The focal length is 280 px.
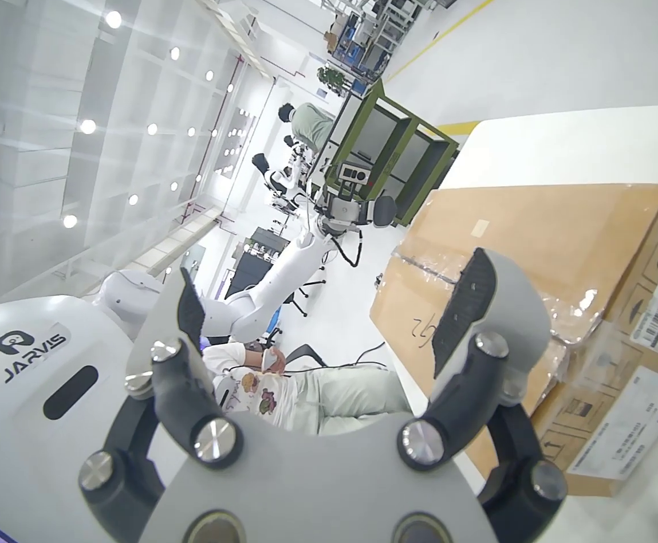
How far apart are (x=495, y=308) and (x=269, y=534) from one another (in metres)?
0.075

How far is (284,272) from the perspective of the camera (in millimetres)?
659

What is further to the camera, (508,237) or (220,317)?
(220,317)

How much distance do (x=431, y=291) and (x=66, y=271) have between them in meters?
5.791

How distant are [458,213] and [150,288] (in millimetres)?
548

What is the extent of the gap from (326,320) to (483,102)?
232.7 centimetres

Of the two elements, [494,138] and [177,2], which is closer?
[494,138]

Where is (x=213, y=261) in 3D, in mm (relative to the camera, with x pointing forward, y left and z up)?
(5899, 2494, 220)

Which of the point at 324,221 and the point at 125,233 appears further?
the point at 125,233

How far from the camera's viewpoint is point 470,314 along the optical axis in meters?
0.084

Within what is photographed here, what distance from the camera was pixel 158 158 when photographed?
512.4 cm

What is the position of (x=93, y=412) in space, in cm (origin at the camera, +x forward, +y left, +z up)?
(30.3, 26.5, -15.9)

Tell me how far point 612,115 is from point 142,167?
6.156m

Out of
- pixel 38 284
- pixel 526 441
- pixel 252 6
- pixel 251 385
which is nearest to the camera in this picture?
pixel 526 441

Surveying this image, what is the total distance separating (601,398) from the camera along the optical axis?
7.08 inches

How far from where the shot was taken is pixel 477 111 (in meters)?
1.786

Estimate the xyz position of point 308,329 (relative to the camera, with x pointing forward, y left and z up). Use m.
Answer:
(3.280, 0.255, -0.671)

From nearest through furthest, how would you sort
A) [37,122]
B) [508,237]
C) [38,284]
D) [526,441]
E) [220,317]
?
[526,441] → [508,237] → [220,317] → [37,122] → [38,284]

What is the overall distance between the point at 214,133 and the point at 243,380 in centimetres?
686.9

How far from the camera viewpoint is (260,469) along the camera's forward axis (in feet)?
0.178

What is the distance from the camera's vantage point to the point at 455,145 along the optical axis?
1.540 m

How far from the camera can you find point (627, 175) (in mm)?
303

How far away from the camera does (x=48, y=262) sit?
12.738 feet
